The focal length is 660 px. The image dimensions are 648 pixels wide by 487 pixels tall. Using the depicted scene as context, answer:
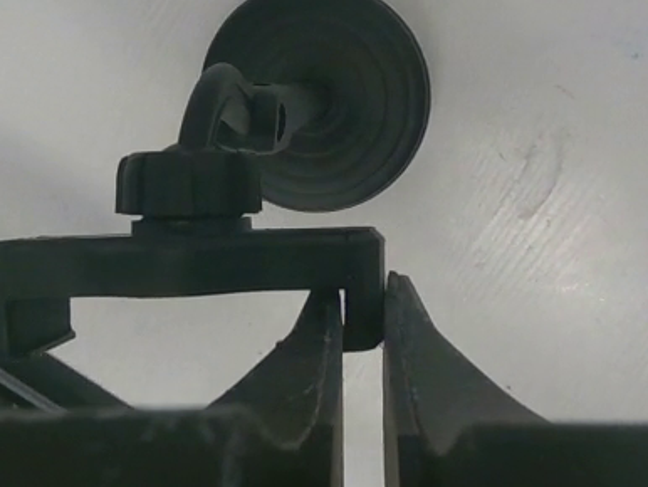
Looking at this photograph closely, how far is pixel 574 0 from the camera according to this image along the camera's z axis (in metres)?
0.299

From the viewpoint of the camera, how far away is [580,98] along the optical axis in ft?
1.008

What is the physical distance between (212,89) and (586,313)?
0.246m

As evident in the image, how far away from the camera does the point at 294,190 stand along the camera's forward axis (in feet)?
1.085

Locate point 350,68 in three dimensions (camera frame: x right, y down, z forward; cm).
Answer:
(1.3, -8.5, 31.2)

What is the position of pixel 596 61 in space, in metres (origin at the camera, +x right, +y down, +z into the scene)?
(0.132, -0.088, 0.303)

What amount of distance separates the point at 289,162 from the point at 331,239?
20.2 cm

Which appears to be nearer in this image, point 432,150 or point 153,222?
point 153,222

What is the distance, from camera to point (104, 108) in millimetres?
346

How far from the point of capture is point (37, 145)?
1.166 feet

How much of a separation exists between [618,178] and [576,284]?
0.057 metres

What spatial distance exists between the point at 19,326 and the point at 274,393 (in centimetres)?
7.8

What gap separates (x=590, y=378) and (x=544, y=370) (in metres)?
0.024

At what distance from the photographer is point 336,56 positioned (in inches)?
12.30

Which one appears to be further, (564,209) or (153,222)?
(564,209)

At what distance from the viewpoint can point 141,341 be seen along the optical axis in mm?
368

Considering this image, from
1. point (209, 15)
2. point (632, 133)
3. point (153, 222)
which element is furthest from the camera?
point (209, 15)

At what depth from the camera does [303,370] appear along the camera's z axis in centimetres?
9.2

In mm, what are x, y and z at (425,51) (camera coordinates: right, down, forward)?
(50, -94, 314)

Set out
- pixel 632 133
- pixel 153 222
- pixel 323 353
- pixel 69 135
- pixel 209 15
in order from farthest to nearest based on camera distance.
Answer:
pixel 69 135
pixel 209 15
pixel 632 133
pixel 153 222
pixel 323 353

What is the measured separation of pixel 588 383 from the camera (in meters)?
0.334

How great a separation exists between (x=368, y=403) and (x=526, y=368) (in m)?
0.085
